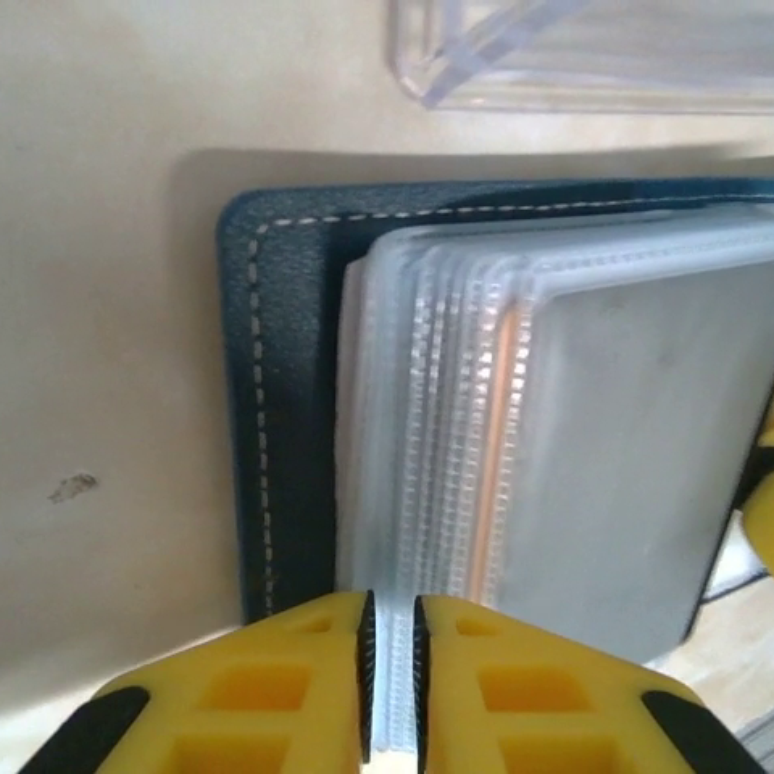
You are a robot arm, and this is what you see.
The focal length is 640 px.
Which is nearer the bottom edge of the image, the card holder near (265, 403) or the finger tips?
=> the finger tips
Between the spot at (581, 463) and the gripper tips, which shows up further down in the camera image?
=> the gripper tips
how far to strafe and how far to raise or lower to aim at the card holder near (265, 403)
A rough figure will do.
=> left 2 cm / up 4 cm
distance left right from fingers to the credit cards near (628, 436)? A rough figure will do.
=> right 4 cm
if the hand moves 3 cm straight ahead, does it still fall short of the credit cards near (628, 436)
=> no
